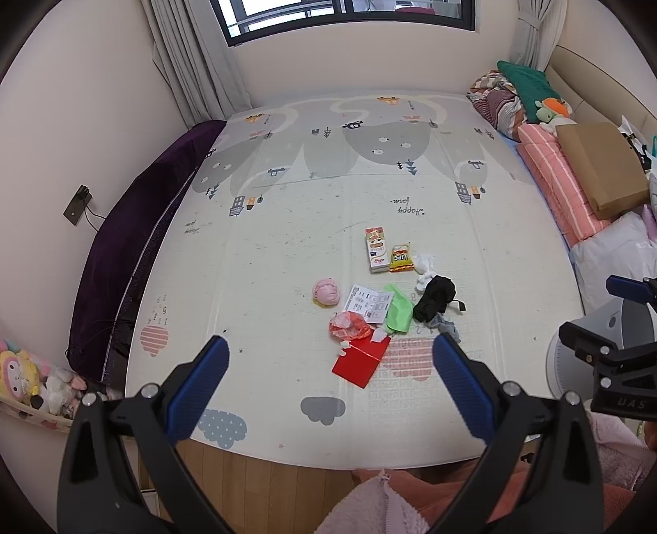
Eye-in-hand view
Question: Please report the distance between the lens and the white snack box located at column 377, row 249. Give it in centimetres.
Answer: 66.8

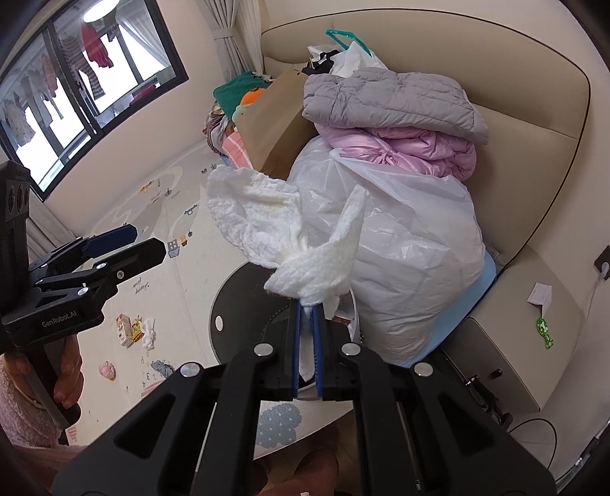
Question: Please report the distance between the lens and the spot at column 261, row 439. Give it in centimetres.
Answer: 41.6

